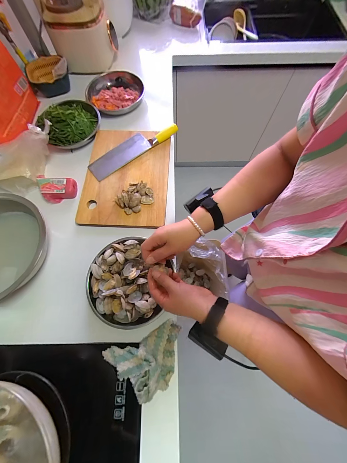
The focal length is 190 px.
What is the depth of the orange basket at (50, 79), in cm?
74.8
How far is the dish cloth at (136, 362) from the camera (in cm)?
41.6
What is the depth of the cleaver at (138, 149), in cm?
62.3
